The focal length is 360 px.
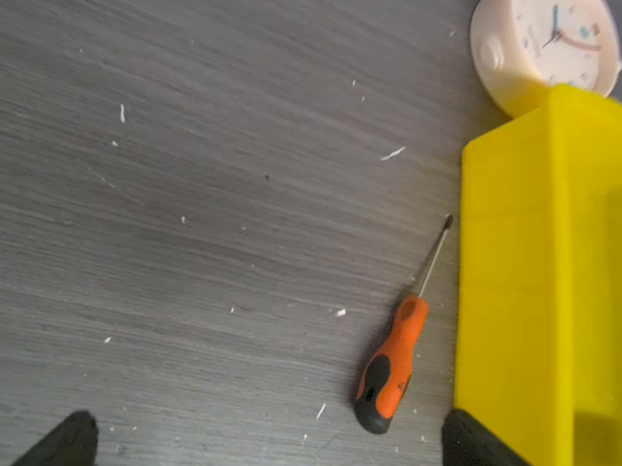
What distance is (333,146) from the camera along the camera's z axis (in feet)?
0.84

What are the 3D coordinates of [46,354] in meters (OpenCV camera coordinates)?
(-0.134, 0.057, 0.161)

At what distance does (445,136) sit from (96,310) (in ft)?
0.91

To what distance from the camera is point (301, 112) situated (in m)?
0.25

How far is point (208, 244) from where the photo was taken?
207 mm

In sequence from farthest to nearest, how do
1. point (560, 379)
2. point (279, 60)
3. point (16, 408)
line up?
point (279, 60) → point (560, 379) → point (16, 408)

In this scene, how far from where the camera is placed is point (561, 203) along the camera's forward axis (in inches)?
9.10

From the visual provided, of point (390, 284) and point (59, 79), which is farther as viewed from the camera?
point (390, 284)

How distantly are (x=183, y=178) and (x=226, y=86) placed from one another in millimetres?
66

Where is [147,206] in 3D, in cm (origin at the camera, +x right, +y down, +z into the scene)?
(-9.5, -1.4, 19.4)

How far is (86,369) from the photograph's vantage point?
169 mm

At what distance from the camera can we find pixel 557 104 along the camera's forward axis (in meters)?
0.25

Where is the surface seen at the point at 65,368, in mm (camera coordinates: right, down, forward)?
(-125, 65, 164)

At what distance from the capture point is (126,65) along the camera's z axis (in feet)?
0.65

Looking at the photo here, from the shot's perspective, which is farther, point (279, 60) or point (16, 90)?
point (279, 60)

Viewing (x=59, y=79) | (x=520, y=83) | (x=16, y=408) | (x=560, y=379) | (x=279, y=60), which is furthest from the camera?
(x=520, y=83)

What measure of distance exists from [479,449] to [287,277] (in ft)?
0.51

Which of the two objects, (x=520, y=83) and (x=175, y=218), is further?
(x=520, y=83)

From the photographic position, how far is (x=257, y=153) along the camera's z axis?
22.9 cm

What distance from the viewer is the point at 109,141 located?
189 mm

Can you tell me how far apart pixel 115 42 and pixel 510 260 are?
0.27 m

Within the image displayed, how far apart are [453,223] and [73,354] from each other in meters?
0.27

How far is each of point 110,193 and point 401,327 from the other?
19.3 cm
